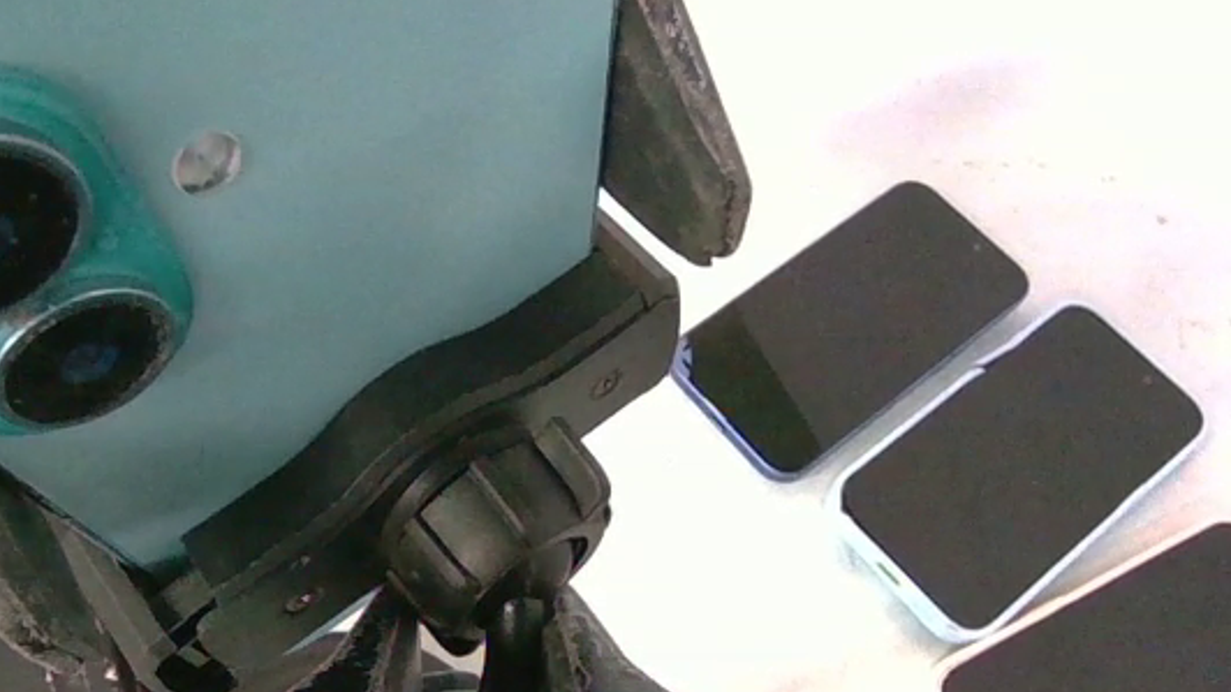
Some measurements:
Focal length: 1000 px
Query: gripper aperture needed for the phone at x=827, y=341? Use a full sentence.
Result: A grasp on the phone at x=827, y=341 requires a jaw opening of about 2.8 inches.
